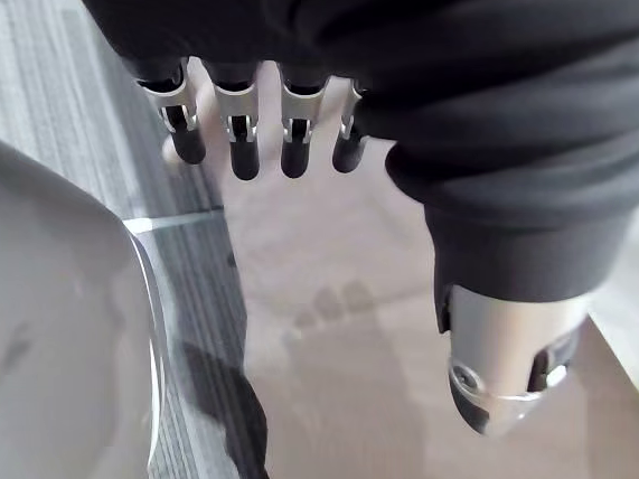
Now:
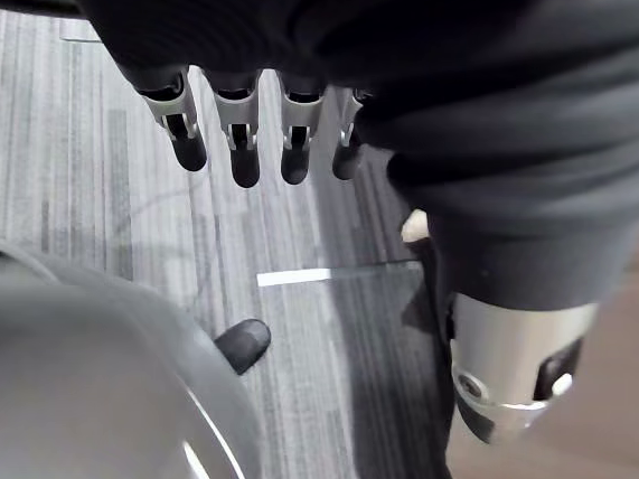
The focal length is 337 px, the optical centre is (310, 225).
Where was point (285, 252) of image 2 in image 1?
hidden
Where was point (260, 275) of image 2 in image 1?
hidden
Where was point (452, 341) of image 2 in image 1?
on the gripper
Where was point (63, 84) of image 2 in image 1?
out of view
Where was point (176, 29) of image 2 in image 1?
on the gripper
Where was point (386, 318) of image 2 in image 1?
[215, 262]
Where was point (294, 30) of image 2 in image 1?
on the gripper
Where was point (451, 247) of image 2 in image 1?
on the gripper
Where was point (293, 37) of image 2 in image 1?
on the gripper
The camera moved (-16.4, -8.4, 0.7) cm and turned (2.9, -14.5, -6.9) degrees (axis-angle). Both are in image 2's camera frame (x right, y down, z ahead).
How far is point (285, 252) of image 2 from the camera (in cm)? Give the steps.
Match in image 1: hidden, so can't triangulate
Depth by eye ≈ 62.3 cm
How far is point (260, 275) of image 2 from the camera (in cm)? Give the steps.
Match in image 1: hidden, so can't triangulate
Depth by eye ≈ 60.2 cm
